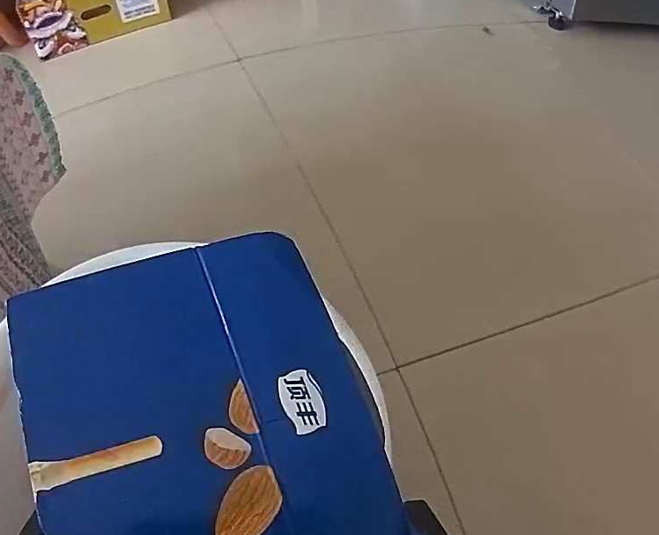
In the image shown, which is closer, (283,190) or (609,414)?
(609,414)

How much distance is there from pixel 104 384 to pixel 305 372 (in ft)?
0.14

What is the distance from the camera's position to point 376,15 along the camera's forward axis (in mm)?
952

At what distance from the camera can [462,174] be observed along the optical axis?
0.70m

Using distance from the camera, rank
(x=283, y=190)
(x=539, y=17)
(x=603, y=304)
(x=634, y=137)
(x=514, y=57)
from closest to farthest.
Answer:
(x=603, y=304) → (x=283, y=190) → (x=634, y=137) → (x=514, y=57) → (x=539, y=17)

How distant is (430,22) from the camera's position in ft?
3.11

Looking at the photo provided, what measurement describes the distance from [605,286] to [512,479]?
0.28 meters

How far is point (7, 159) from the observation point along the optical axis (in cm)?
40.9

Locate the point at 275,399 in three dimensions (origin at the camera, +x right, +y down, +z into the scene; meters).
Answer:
(-0.011, 0.026, 0.105)

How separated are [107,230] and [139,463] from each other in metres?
0.60

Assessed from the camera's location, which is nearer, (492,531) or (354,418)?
(354,418)

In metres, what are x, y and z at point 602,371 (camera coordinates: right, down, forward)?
(0.306, 0.099, 0.542)

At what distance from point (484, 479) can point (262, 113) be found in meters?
0.56

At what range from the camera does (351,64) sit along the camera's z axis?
2.768 ft

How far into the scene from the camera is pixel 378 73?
83.1 centimetres

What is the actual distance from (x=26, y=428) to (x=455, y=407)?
0.47 metres

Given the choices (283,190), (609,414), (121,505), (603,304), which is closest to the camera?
(121,505)

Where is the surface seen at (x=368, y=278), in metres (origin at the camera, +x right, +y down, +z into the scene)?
(0.043, 0.011, 0.599)

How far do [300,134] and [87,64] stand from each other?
0.45m

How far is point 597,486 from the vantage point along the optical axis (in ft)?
1.54

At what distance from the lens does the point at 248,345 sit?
0.11m

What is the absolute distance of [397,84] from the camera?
2.674 feet

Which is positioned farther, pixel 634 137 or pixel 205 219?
pixel 634 137
